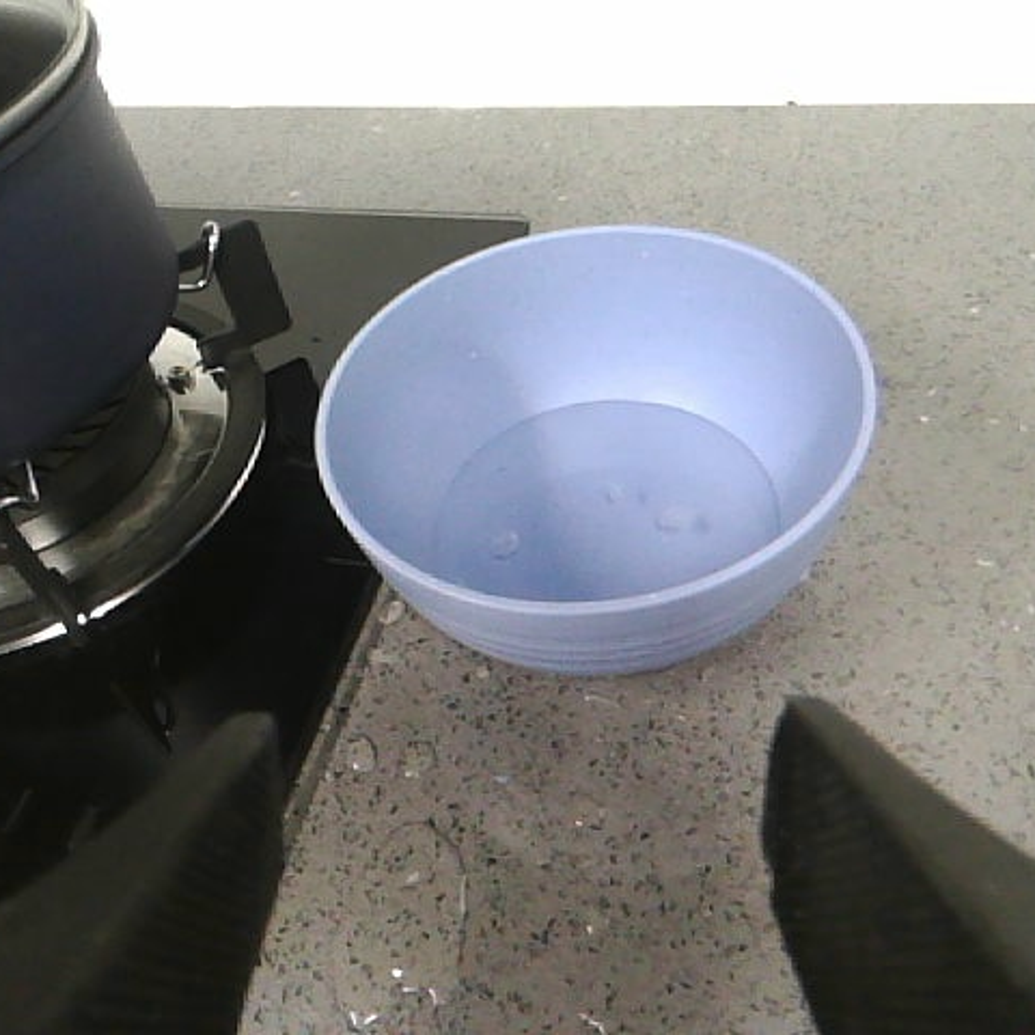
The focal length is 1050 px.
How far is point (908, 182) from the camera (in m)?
0.445
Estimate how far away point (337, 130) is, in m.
0.544
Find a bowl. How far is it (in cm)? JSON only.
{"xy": [594, 440], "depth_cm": 34.7}
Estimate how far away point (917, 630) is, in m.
0.301
